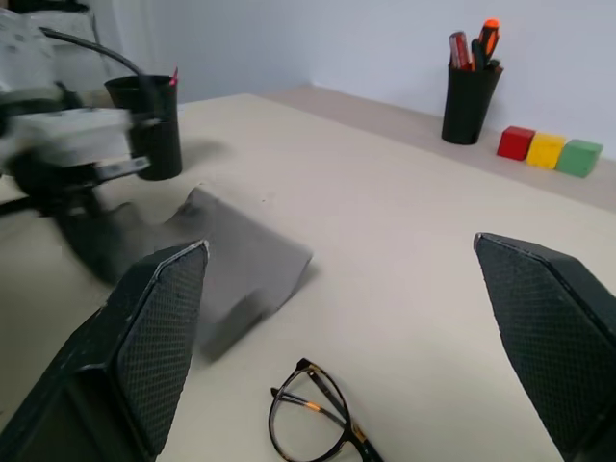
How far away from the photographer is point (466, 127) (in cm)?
61.0

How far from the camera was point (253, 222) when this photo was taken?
394mm

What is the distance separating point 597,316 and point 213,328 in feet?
0.814

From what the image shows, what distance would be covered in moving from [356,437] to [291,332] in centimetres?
8.6

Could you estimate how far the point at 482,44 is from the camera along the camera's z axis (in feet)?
1.871

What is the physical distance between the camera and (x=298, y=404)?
0.226 metres

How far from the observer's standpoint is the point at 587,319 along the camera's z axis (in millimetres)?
62

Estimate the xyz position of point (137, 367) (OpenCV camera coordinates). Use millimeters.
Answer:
(-27, 22, 61)

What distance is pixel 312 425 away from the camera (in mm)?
215

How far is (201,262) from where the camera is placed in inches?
3.79

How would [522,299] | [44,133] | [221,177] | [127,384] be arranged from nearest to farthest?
[127,384]
[522,299]
[44,133]
[221,177]

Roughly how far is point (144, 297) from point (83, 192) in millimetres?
241

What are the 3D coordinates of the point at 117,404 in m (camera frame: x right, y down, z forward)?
(-0.028, 0.026, 0.058)

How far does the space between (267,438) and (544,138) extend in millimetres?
561

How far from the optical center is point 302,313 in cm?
29.0

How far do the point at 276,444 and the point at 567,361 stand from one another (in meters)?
0.177

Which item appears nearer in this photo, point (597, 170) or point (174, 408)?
point (174, 408)

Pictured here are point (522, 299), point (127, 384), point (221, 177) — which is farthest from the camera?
point (221, 177)

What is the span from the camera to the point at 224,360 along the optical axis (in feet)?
0.828

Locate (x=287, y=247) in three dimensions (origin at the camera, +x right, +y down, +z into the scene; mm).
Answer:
(-16, 16, 356)

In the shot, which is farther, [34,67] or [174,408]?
[34,67]

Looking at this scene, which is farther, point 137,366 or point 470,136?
point 470,136

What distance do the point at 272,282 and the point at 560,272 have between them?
259 millimetres
